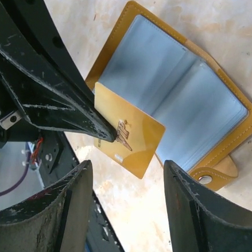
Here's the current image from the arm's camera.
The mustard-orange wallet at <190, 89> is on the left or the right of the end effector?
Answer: right
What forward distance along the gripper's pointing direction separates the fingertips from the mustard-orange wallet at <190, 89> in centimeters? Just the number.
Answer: 8.6
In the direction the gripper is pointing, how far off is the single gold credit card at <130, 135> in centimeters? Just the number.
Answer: 3.0
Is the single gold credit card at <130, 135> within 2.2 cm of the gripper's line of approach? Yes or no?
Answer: yes
